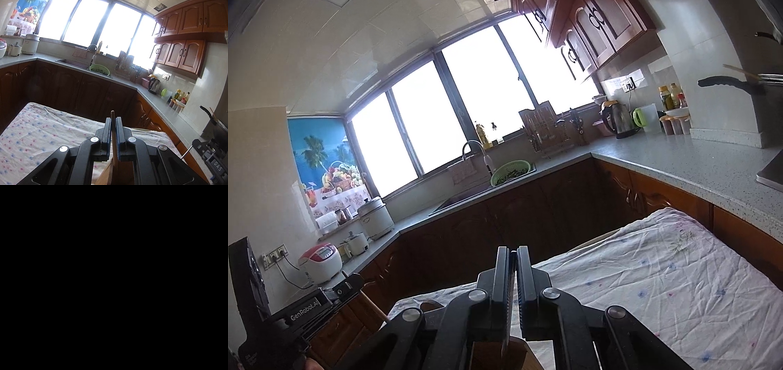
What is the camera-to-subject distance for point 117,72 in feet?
5.31

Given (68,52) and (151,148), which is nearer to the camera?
(151,148)

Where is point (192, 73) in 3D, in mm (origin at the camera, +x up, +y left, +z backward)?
(202, -809, -783)

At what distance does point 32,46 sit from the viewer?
97.3cm

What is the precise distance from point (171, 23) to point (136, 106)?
4.408 feet

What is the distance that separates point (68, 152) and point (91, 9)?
225.9cm

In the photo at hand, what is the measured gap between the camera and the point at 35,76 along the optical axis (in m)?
1.06

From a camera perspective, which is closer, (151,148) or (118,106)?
(151,148)

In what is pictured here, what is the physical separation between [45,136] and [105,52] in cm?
168.4

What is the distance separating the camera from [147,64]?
199.0 cm

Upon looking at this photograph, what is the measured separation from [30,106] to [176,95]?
4.853 ft

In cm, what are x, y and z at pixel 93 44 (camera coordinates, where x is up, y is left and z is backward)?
(80.9, 33.6, -154.3)

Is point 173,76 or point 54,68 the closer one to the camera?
point 54,68

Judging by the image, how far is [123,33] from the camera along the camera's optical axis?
174.3 cm

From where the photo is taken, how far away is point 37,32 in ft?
4.44

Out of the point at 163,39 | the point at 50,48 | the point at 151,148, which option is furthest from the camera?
the point at 50,48

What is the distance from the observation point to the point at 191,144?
0.42 metres

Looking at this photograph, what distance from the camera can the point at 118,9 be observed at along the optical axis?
1.54 metres

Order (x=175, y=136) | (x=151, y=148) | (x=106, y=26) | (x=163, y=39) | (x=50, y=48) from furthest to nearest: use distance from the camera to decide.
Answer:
(x=106, y=26) → (x=50, y=48) → (x=163, y=39) → (x=175, y=136) → (x=151, y=148)

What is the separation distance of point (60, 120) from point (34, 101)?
50.42 inches

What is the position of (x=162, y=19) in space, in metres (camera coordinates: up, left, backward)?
(1.329, -0.881, -1.308)

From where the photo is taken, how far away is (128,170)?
14.6 centimetres

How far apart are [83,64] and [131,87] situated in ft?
2.98
